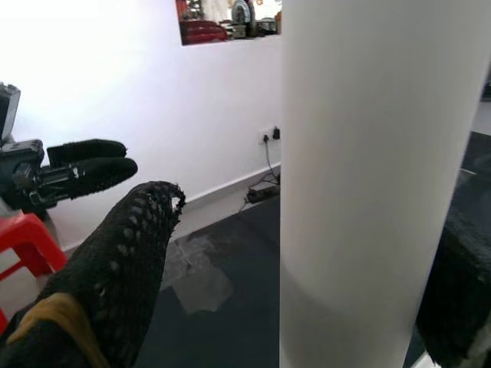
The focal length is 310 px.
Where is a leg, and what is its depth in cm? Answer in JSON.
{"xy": [360, 153], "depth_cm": 5.5}
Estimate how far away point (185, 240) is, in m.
0.357
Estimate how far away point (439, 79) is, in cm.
5.0
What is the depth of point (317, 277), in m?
0.066
